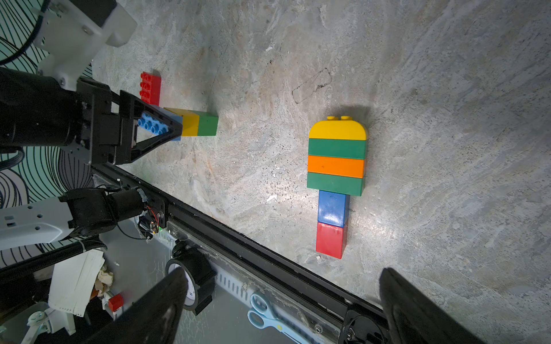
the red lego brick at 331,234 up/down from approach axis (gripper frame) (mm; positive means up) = -83
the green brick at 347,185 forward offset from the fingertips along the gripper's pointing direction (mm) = 126
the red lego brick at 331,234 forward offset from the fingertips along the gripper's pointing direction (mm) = 116
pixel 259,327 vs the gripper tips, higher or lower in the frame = lower
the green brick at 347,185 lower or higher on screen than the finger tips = higher
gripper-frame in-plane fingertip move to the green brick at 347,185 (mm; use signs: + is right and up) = (74, -24)
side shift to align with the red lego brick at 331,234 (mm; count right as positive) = 61
